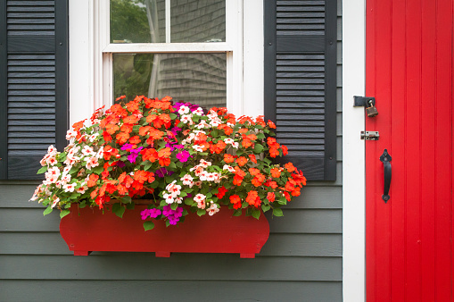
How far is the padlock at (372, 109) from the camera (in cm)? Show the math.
Opposite edges: (368, 99), (374, 116)
Physical size ≈ 9.3 cm
Size in the image = √((374 − 368)² + (116 − 99)²) = 18 px
Focal length ≈ 330 px
Distance from the camera = focal length × physical size ÷ size in the image = 330 × 9.3 ÷ 18 = 170.5 cm
